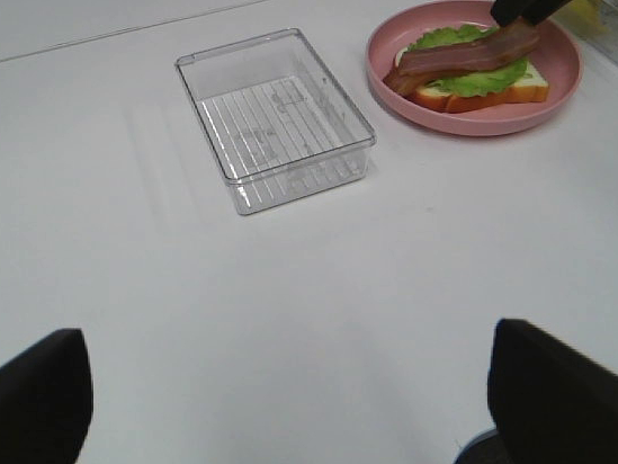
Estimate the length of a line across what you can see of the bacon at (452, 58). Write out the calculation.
Physical size ≈ 15.1 cm
Endpoints: (384, 80), (538, 33)
Size in the image = √((538 - 384)² + (80 - 33)²) = 161 px
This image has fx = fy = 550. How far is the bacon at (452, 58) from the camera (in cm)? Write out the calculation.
Depth = focal length · physical size / size in the image = 550 · 15.1 / 161 = 51.6 cm
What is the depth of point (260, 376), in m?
0.378
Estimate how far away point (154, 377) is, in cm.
38.2
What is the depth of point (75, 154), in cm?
53.7
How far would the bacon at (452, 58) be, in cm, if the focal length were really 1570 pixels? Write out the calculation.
Depth = focal length · physical size / size in the image = 1570 · 15.1 / 161 = 147.2 cm
